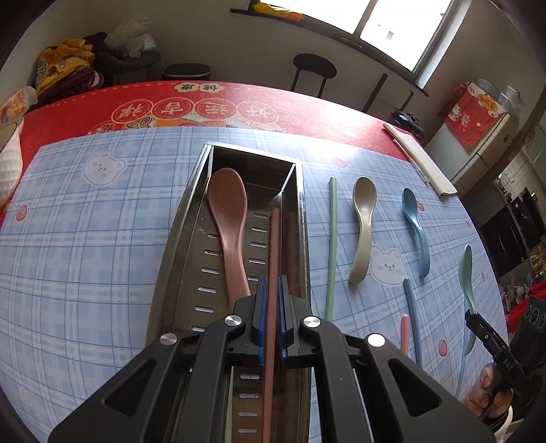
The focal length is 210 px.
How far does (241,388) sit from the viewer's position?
117mm

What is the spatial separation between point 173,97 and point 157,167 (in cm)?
19.3

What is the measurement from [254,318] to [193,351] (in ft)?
0.10

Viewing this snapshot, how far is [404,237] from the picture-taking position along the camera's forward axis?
25.3 centimetres

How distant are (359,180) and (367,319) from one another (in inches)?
6.76

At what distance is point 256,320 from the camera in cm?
7.9

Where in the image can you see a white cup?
[9,164]

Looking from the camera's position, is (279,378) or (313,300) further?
(313,300)

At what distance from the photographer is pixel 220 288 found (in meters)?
0.15

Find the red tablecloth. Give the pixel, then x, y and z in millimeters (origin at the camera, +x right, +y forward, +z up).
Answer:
[205,102], at (-113, 301, 212)

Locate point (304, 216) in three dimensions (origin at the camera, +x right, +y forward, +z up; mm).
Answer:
(26, 164, 8)

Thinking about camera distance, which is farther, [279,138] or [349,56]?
[349,56]

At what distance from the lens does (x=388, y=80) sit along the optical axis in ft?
3.36

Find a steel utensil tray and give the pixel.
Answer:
(191, 218)

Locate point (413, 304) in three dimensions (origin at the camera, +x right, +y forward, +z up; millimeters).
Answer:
(162, 188, -89)

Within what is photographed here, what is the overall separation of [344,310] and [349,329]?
0.059 ft

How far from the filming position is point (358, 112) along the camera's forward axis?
0.49 meters

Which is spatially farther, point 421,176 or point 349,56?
point 349,56

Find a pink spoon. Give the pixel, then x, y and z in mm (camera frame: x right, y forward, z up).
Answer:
(228, 225), at (-36, 174, 1)

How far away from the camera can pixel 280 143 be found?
281mm

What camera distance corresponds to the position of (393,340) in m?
0.17

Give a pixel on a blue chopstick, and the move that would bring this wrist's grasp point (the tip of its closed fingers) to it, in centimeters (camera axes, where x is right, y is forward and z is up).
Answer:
(411, 314), offset (16.0, 5.5, -6.4)

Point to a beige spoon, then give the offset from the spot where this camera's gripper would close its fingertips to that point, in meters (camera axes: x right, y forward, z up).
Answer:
(362, 225), offset (0.099, 0.081, 0.036)
